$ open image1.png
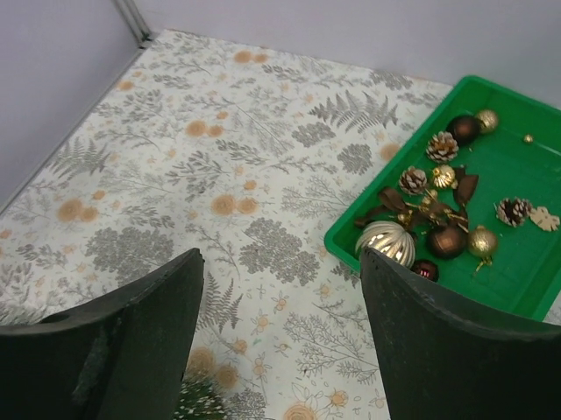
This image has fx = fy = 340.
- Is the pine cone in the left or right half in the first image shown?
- right
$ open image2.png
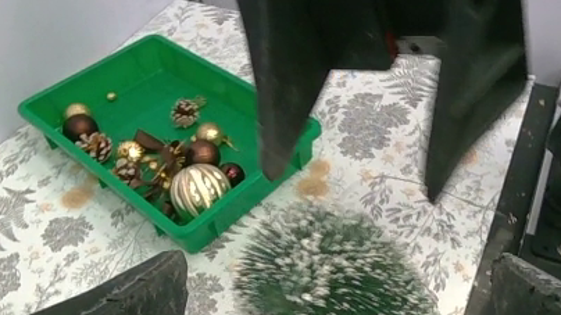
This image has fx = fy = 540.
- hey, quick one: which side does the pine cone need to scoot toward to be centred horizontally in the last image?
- right
